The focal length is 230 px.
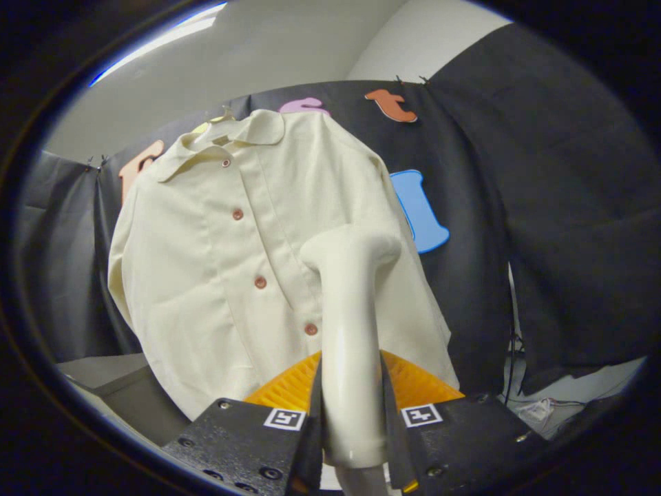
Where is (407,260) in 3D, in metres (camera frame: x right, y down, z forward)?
(0.100, 0.017, 0.279)

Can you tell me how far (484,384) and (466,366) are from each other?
0.200 meters

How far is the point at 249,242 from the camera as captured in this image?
0.268 metres

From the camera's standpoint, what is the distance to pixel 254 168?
29.9 cm

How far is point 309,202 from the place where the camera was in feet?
0.973

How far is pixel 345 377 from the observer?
100 millimetres

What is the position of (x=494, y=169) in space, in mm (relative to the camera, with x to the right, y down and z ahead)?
(661, -384, 695)

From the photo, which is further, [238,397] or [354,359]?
[238,397]

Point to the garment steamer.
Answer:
(350, 330)

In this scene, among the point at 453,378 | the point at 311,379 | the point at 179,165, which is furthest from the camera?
the point at 179,165

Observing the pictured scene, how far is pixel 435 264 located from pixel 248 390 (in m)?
0.674

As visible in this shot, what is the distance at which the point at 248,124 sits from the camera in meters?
0.307

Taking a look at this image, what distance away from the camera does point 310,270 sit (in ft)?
0.879

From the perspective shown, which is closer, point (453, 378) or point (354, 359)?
point (354, 359)

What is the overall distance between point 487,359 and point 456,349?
210mm

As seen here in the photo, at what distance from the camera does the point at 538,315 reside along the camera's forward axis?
575mm

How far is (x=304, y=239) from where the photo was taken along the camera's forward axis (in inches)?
10.99

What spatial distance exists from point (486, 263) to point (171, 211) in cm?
92.0
